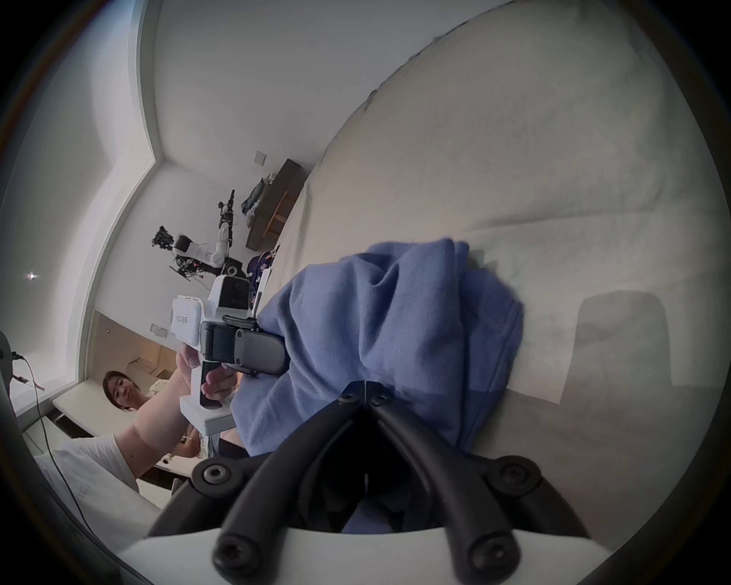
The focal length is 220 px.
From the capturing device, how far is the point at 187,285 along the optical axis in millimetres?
1681

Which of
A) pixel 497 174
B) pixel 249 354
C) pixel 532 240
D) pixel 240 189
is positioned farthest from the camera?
pixel 240 189

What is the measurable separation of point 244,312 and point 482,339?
0.791 feet

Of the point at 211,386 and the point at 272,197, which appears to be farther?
the point at 272,197

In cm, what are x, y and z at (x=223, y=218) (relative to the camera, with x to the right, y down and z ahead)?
(-109.5, -57.4, 136.8)

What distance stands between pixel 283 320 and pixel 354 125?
3.156ft

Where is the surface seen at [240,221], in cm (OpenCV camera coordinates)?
(-142.7, -82.0, 211.5)

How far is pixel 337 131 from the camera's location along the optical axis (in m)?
1.247

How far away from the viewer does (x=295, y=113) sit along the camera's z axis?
111.6 cm

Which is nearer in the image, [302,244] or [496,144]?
[496,144]

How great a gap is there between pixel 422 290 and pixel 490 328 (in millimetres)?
38

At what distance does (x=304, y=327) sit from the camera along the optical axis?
14.1cm

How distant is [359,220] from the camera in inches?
10.84

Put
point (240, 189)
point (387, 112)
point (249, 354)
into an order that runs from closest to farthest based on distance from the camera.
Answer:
point (249, 354) → point (387, 112) → point (240, 189)

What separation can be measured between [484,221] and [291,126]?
1.750 metres

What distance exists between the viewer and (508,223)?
0.102 m

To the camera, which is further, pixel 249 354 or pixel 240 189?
pixel 240 189

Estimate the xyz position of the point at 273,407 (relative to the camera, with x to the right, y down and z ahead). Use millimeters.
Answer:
(-69, 86, 139)

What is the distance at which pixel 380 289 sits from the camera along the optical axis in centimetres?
11.3

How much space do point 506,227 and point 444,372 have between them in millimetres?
86

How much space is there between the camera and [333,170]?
2.036ft

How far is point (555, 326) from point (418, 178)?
18.5cm

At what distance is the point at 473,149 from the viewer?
0.465 ft
